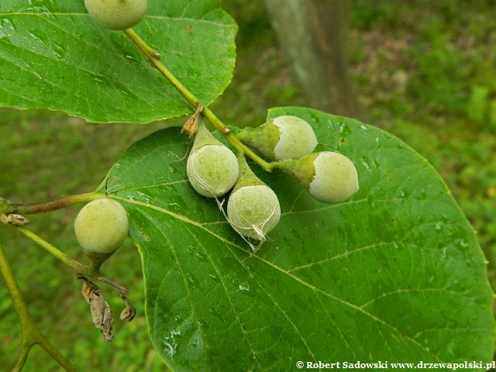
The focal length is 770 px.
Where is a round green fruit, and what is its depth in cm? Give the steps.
Location: (324, 175)
Edge pixels: (277, 162), (358, 186)
Size in the image = √((358 - 277)² + (186 - 162)²) = 84 px
Real size ≈ 1.9 cm
Distance = focal length × real size / size in the image = 770 × 1.9 / 84 = 17.4 cm
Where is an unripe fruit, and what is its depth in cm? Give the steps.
Location: (253, 205)
Edge pixels: (242, 155), (260, 239)
Size in the image = √((260 - 242)² + (239 - 155)²) = 86 px
Real size ≈ 1.9 cm
Distance = focal length × real size / size in the image = 770 × 1.9 / 86 = 17.0 cm
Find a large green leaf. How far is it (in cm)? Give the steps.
Location: (309, 263)
Edge pixels: (139, 247), (486, 278)
Size in the image = √((486 - 139)² + (278 - 247)²) = 348 px
Real size ≈ 8.5 cm
Distance = focal length × real size / size in the image = 770 × 8.5 / 348 = 18.8 cm
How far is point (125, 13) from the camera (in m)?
0.166
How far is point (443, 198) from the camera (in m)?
0.208
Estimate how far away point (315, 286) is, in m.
0.187
